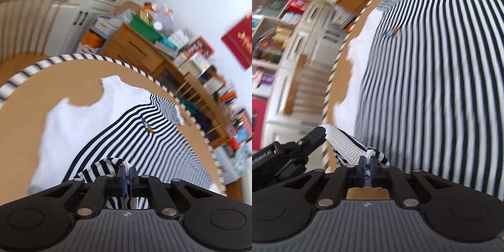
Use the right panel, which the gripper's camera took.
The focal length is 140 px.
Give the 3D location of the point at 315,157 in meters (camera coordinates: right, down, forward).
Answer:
(-0.477, 0.246, 1.026)

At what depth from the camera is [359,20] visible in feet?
1.52

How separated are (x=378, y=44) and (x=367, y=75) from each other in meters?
0.09

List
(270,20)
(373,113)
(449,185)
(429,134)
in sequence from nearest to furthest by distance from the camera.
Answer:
(449,185), (429,134), (373,113), (270,20)

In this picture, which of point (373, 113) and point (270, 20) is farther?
point (270, 20)

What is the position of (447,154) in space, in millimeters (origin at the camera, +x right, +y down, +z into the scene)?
(89, 36, 168)

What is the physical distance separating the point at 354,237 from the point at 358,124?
11.21 inches

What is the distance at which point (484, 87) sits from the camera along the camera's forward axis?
0.14 m

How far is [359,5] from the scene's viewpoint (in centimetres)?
77.2

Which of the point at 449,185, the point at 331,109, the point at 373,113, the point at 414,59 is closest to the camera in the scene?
the point at 449,185

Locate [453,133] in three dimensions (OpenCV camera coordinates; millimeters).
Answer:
(97, 10, 168)

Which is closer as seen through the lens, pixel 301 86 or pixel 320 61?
pixel 301 86

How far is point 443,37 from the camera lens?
0.626 feet

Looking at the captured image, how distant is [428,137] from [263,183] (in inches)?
8.71

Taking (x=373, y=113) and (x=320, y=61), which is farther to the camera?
(x=320, y=61)

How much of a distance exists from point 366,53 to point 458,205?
1.278 feet

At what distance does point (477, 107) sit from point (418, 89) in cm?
9.9

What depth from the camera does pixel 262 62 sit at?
76.0 centimetres

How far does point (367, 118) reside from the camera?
29.6cm

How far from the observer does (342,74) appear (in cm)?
45.9

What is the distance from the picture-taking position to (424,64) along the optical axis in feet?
0.71

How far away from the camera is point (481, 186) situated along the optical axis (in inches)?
4.91

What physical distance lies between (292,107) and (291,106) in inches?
0.51
